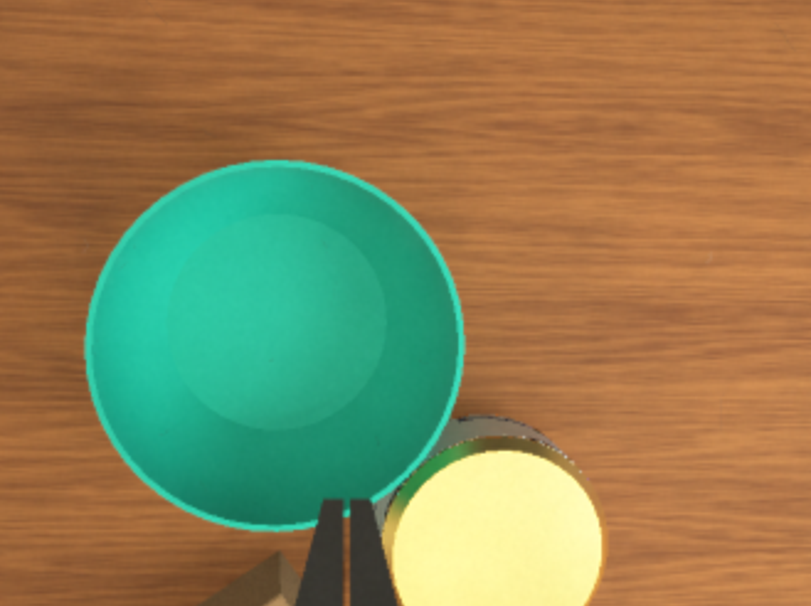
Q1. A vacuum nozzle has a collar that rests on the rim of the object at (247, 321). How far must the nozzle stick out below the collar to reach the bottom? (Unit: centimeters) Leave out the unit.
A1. 5

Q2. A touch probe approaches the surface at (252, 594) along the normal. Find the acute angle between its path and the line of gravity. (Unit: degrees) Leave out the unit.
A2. 90

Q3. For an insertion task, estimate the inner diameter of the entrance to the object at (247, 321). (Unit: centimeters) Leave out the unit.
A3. 12

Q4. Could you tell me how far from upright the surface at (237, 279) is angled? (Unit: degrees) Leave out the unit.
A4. 90

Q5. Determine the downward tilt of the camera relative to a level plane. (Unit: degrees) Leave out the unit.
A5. 77

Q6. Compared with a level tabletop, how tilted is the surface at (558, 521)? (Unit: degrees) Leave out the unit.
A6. 0

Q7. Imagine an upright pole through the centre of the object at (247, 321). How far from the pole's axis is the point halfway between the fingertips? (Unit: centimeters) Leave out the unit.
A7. 1

